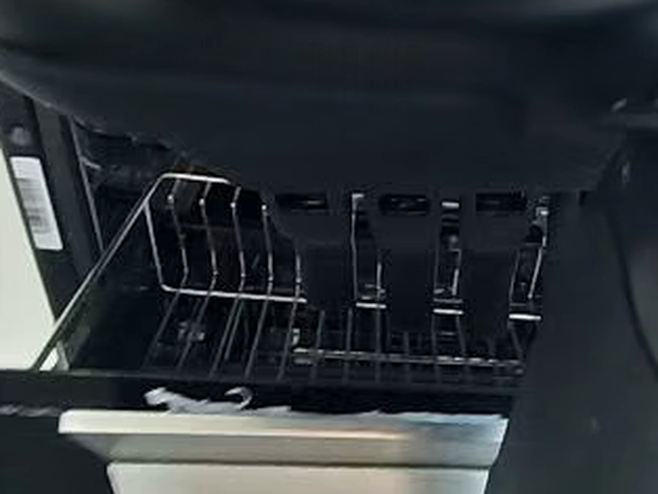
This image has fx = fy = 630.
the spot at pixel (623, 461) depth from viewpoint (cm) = 5.9
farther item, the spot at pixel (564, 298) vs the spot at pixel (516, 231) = spot at pixel (516, 231)
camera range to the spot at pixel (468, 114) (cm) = 6.3
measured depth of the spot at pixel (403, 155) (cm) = 7.3
